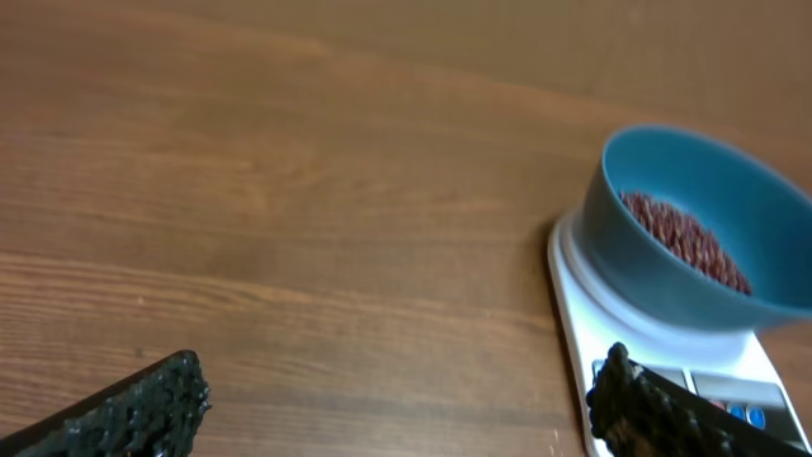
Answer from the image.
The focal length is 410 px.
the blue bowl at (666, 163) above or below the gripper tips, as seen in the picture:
above
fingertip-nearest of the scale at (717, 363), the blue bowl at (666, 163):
scale
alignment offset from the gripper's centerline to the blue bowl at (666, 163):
217 mm right and 29 mm down
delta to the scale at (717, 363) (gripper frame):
218 mm right, 139 mm down and 146 mm forward
